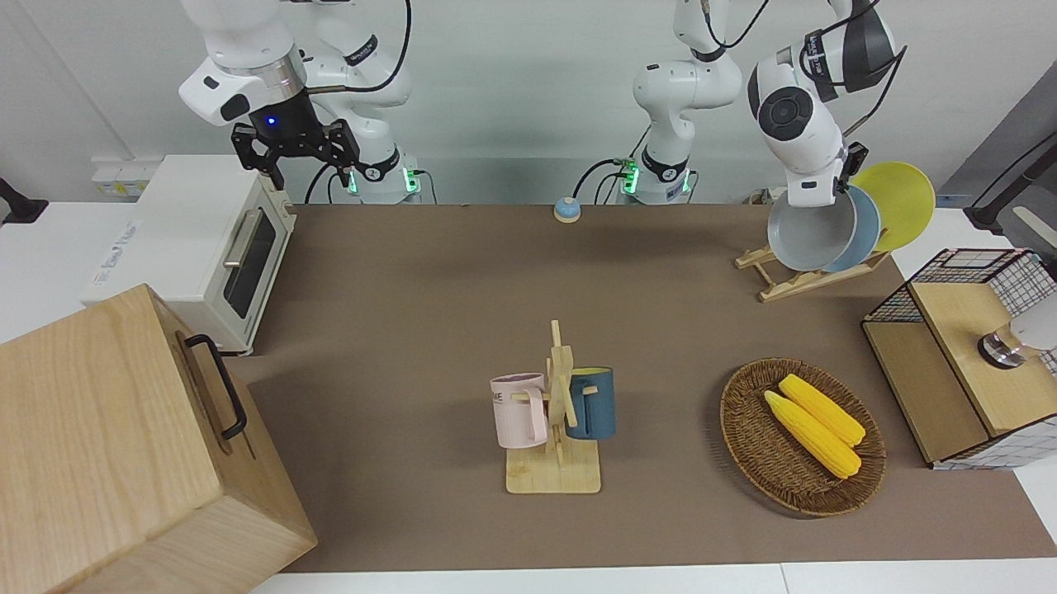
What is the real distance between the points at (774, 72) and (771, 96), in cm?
5.8
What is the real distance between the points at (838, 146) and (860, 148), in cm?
15.0
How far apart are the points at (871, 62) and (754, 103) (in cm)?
15.0
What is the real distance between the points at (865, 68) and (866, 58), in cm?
1.4
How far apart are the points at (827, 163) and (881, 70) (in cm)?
13.6
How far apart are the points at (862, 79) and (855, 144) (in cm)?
20.8
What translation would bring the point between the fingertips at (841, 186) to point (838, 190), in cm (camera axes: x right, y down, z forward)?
-1.2, 1.0, -0.9
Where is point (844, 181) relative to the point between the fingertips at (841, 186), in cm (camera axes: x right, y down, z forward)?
-2.1, 0.0, -4.1
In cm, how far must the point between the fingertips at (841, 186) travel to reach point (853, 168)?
6.9
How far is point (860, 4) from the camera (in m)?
0.686
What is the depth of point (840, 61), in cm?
68.9
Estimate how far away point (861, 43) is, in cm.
66.9
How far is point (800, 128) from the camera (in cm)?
68.7
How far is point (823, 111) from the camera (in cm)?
69.5
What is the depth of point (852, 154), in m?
0.857
